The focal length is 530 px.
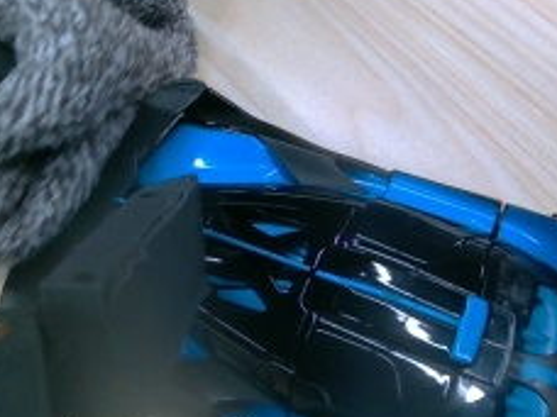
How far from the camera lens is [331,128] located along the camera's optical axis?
0.152 metres

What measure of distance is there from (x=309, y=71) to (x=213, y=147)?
0.060 metres

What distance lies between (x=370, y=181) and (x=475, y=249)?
0.084 ft

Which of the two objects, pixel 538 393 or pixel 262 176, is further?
pixel 262 176

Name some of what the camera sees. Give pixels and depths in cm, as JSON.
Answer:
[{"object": "cloth", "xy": [10, 130], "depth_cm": 10.9}]

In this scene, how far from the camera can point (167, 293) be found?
0.077 meters

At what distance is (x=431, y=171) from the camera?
0.456 ft

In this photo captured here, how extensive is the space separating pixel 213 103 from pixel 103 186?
0.097 feet

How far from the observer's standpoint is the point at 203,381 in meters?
0.098

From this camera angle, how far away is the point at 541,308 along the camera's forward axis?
0.090m

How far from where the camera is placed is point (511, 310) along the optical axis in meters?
0.089

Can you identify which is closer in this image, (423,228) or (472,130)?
(423,228)

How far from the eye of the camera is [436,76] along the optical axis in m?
0.153

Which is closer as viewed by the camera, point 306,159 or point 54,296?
point 54,296

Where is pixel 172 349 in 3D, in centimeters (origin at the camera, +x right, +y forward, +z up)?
(-1.5, 7.9, -2.0)

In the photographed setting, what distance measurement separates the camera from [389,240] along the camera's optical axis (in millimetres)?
96

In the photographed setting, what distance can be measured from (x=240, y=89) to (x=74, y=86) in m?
0.062

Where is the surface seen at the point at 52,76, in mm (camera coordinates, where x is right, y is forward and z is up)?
(-45, 111, 27)
